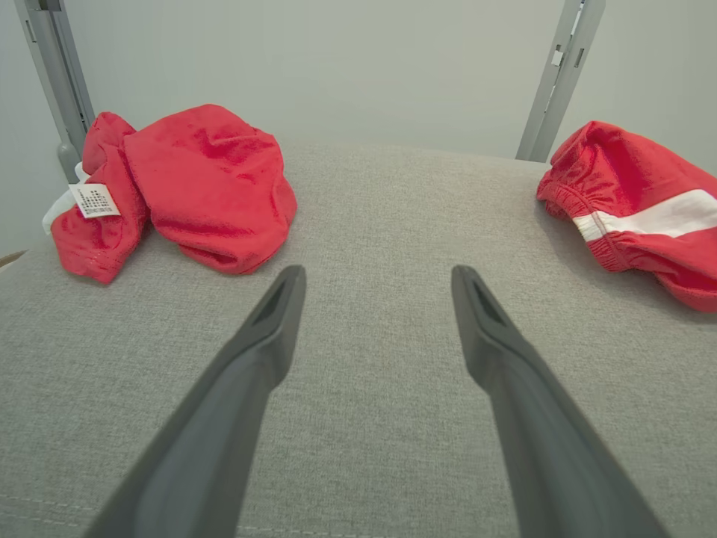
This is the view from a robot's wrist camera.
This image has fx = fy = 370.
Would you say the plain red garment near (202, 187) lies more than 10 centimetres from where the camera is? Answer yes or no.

Yes.

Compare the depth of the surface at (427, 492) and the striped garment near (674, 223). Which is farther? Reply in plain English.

Of the pair the surface at (427, 492) and the striped garment near (674, 223), the one farther out is the striped garment near (674, 223).

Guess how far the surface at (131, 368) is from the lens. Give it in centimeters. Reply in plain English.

Looking through the camera, the surface at (131, 368) is about 21.2 centimetres away.

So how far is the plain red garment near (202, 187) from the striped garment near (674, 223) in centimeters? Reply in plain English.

Straight-line distance, the plain red garment near (202, 187) to the striped garment near (674, 223): 36.6 centimetres.

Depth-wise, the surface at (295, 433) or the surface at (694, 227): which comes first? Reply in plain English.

Looking at the surface at (295, 433) and the surface at (694, 227), the camera sits closer to the surface at (295, 433).

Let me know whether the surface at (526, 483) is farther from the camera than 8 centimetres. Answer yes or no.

No.

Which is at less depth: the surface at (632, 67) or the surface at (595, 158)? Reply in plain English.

Between the surface at (632, 67) and the surface at (595, 158), the one closer to the camera is the surface at (595, 158).

